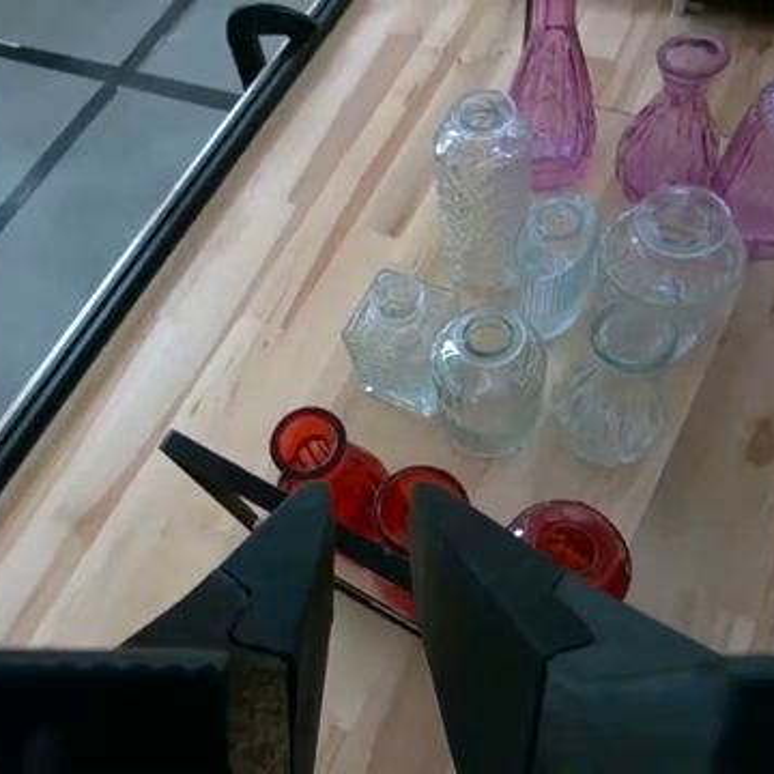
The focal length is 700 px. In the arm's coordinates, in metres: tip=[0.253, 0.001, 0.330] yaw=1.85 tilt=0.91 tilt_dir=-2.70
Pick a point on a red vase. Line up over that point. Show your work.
Red vase: pixel (562, 527)
Spot straight below the gripper: (461, 728)
Gap right in the picture ≈ 0.050 m
Gap up in the picture ≈ 0.053 m
Picture right, in the arm's axes = (cos(yaw), sin(yaw)) = (cos(1.85), sin(1.85)) = (-0.276, 0.961)
Picture up, in the arm's axes = (-sin(yaw), cos(yaw)) = (-0.961, -0.276)
Move = gap right · picture right + gap up · picture up = 0.050 · (-0.276, 0.961) + 0.053 · (-0.961, -0.276) = (-0.065, 0.033) m
Target = tip + move = (0.253, 0.001) + (-0.065, 0.033) = (0.188, 0.034) m
Distance to move = √((-0.065)² + 0.033²) = 0.073 m
Already lined up (within 0.02 m)? 0.073 ≥ 0.02, so no
